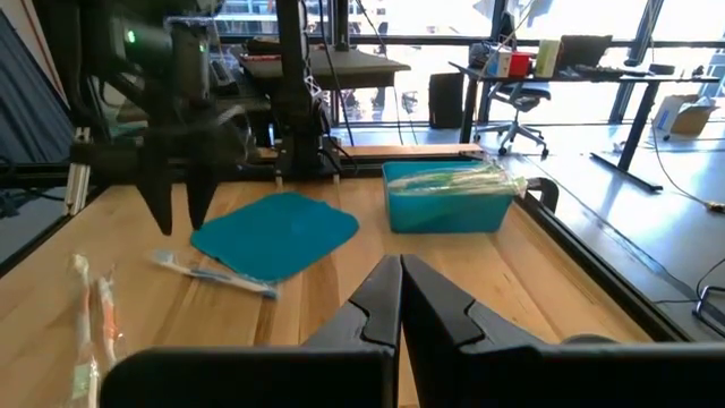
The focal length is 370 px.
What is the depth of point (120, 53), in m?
0.285
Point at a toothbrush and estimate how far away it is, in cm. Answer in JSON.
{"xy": [164, 260], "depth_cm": 46.9}
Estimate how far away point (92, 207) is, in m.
0.585
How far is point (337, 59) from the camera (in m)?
1.171
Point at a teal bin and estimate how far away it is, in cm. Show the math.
Position in the image: (442, 213)
Opposite edges: (386, 197), (512, 197)
Span in the image = 512 - 386 = 126 px
Real span ≈ 17.8 cm
Distance = focal length × real span / span in the image = 370 × 17.8 / 126 = 52.3 cm
